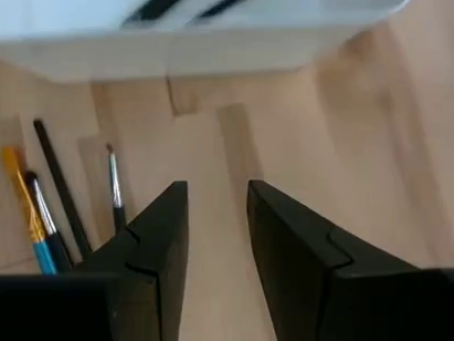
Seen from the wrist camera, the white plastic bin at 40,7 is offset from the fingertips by 10 centimetres left.
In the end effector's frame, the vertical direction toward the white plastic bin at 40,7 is up.
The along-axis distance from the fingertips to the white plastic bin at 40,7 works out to 13 centimetres.
